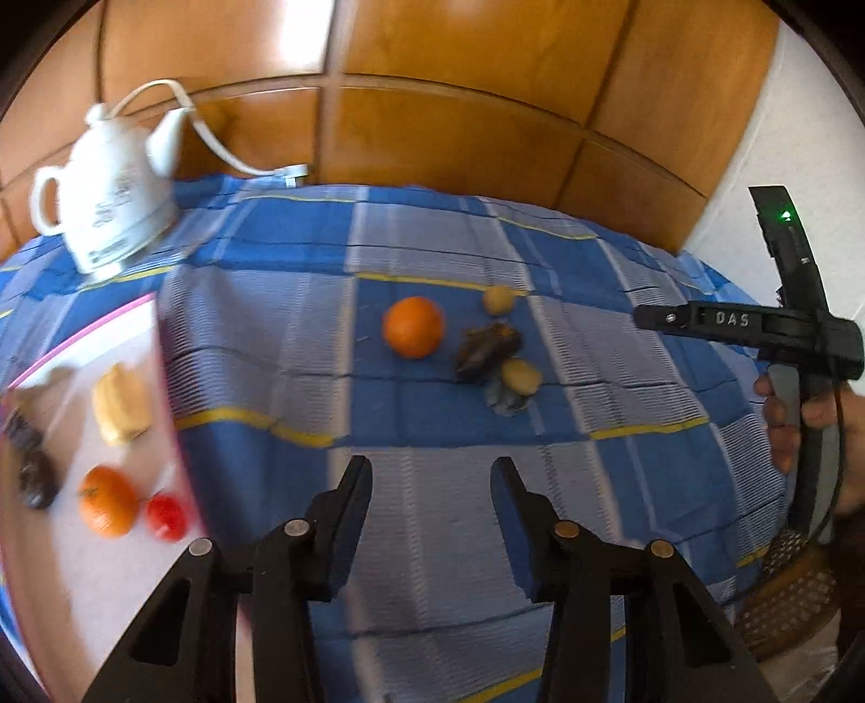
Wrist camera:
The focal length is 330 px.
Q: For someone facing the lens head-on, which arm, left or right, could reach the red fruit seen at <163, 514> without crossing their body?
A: right
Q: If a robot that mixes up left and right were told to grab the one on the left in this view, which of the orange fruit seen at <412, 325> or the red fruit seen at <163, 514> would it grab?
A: the orange fruit
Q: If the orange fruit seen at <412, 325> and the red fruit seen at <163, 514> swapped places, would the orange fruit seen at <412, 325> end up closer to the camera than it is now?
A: yes
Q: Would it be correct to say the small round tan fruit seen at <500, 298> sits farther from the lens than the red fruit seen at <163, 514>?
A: yes
